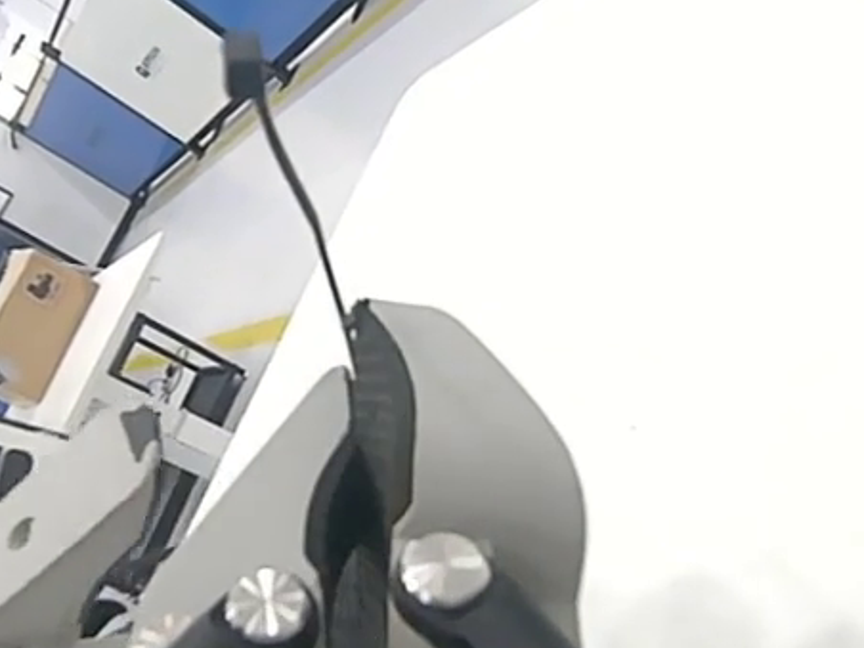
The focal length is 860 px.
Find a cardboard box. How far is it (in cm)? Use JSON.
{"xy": [31, 316], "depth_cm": 189.1}
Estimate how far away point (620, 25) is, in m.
0.45
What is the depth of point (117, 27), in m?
3.83
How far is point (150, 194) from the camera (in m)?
4.93
